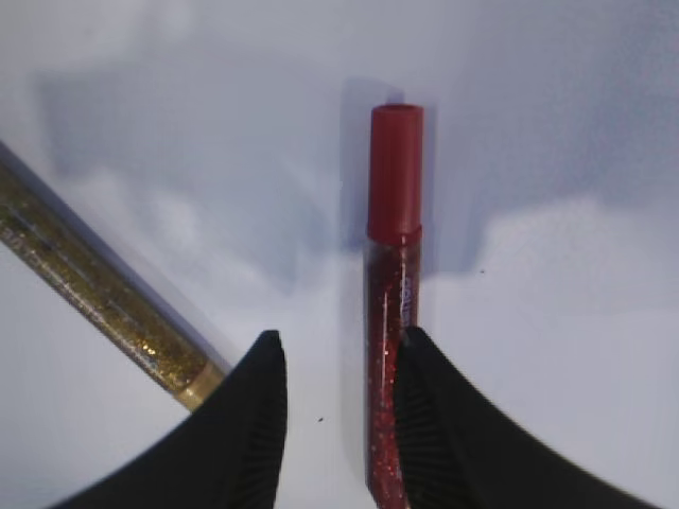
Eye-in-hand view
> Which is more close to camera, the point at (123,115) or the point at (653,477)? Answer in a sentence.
That would be the point at (123,115).
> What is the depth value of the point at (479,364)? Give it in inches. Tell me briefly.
About 6.0 inches from the camera.
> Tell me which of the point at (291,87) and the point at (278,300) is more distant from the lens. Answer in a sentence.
The point at (278,300) sits farther back.
